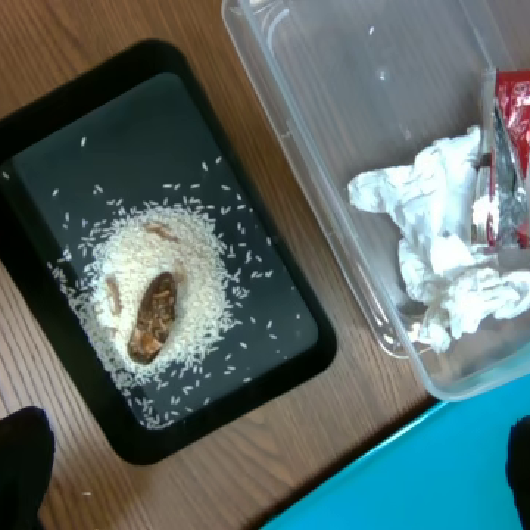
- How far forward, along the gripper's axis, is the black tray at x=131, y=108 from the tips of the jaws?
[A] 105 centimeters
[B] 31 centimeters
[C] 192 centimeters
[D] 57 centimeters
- [B]
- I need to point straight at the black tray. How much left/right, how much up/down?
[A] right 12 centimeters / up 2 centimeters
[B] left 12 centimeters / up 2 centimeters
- [B]
